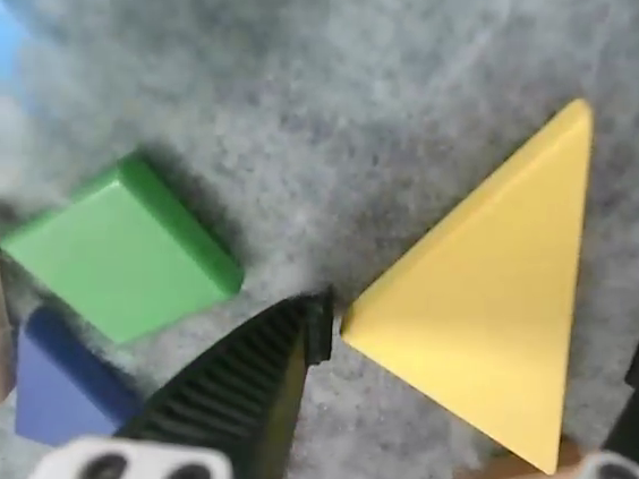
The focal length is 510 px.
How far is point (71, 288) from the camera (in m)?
0.11
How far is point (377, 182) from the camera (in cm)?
10.0
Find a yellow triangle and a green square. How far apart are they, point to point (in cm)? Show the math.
Yellow triangle: pixel (495, 298), depth ≈ 10.9 cm
Green square: pixel (116, 254), depth ≈ 10.8 cm
Difference in the image plane ≈ 8.0 cm
Depth difference = 10.9 - 10.8 = 0.1 cm
Straight-line distance = √(difference in the image plane² + depth difference²) = √(8.0² + 0.1²) = 8.0 cm
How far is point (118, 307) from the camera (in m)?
0.12
